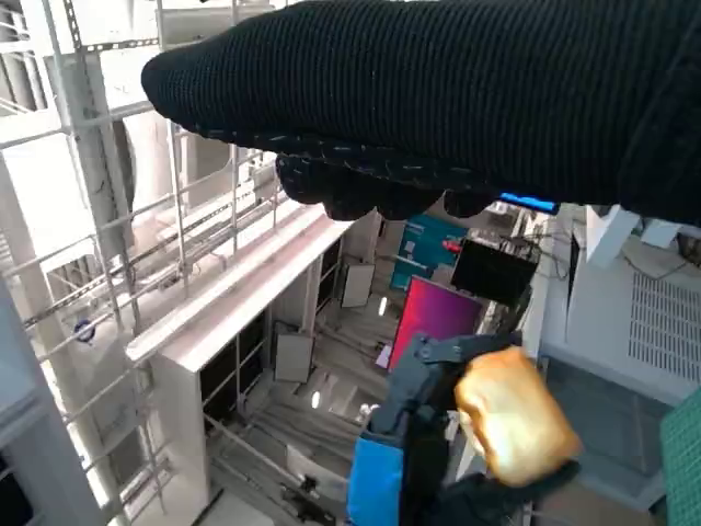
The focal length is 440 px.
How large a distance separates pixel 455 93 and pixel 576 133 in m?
0.02

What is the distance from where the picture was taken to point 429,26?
0.07 metres

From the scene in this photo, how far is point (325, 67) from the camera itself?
0.237ft

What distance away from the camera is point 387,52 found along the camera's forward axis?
0.07 metres

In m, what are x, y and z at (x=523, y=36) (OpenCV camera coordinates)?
(0.026, -0.033, 0.065)

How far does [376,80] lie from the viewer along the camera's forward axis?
7.1 cm

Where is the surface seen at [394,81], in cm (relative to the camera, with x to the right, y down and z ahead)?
(0.7, -2.9, 7.1)

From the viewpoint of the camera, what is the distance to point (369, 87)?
71 millimetres

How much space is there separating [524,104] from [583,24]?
1.2 cm

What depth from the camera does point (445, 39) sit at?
6.9 cm

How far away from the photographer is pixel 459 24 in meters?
0.07

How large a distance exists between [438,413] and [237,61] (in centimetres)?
20.9

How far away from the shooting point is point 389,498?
21.1cm

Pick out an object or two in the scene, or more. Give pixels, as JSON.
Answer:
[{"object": "roll", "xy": [513, 422]}]

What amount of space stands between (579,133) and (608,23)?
1.4 centimetres
